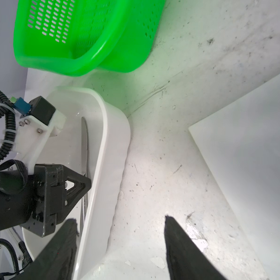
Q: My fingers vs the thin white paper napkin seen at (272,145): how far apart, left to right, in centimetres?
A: right by 12.9
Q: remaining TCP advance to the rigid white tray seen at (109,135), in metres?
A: 0.087
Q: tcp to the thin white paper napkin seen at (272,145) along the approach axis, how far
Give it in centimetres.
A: 5.0
